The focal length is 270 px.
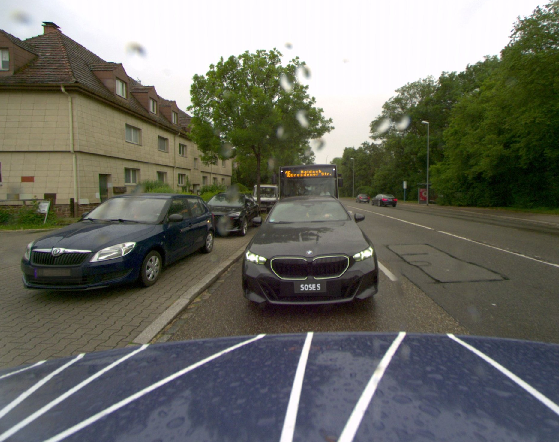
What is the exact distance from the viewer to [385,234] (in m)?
10.0

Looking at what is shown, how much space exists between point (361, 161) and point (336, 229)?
63.2 metres

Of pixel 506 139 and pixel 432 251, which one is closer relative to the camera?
pixel 432 251

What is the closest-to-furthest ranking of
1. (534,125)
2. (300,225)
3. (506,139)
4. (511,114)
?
(300,225), (534,125), (511,114), (506,139)

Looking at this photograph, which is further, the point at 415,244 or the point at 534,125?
the point at 534,125

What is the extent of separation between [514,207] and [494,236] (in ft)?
55.0

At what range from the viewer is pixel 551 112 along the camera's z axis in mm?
12078

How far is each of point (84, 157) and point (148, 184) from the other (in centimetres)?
343

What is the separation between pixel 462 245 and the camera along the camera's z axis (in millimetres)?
7477

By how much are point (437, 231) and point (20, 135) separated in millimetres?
18927

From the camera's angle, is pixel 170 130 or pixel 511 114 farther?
pixel 170 130

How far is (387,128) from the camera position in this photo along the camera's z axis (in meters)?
46.8

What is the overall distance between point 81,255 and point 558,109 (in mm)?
19339

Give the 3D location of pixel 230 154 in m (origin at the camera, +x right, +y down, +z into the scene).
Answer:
(-2.44, -3.47, 14.37)

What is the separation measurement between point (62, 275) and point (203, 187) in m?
27.6

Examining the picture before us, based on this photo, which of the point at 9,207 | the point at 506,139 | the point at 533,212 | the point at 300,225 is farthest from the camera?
the point at 506,139

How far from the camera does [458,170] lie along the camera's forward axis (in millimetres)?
25672

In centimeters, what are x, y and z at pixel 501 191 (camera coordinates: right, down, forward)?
(1989, -260, 2200)

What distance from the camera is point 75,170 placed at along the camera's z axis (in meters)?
14.0

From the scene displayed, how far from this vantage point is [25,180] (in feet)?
46.9

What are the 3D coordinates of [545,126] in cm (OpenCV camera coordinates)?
(1391, -484, 1225)

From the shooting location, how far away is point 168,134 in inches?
876

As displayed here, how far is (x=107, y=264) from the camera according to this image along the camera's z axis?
4.19m
